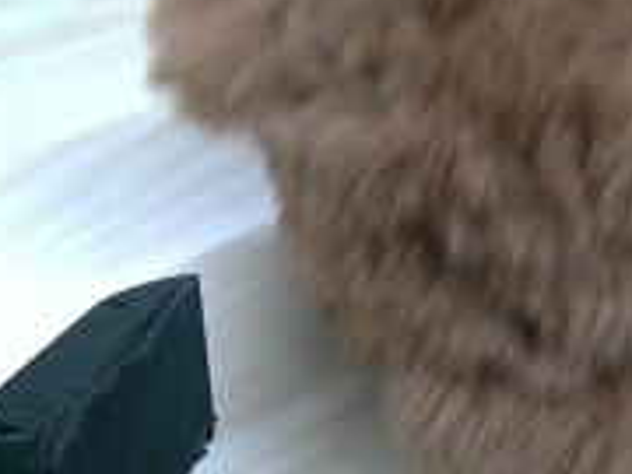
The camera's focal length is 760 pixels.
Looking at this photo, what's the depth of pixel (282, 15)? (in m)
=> 0.149m
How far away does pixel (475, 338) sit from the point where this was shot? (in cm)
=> 12.3cm
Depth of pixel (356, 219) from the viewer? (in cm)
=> 13.0cm
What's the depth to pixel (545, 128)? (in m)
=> 0.109m
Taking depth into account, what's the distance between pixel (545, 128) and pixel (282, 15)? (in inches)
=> 2.4in
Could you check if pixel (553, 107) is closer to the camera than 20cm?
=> yes
